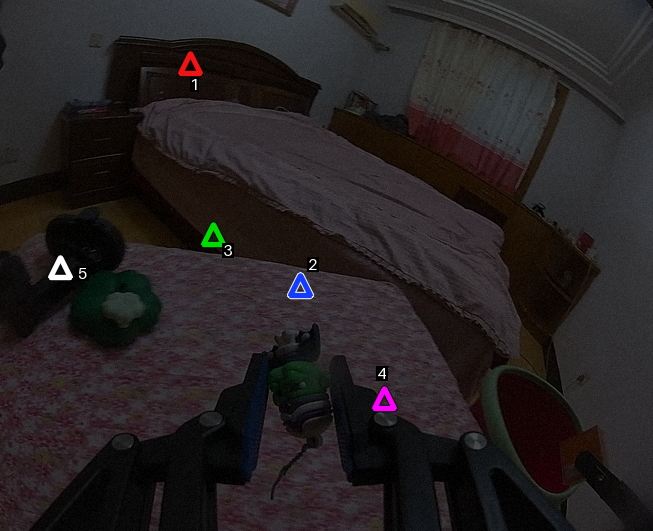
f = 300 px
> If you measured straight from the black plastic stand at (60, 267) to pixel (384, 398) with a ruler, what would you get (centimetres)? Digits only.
35.0
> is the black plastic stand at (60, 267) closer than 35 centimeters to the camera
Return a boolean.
true
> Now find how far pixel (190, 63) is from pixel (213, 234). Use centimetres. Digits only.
140.0
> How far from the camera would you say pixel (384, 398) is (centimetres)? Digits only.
27.9
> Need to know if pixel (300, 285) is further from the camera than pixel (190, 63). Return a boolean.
false
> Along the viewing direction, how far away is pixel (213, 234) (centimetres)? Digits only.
110.5
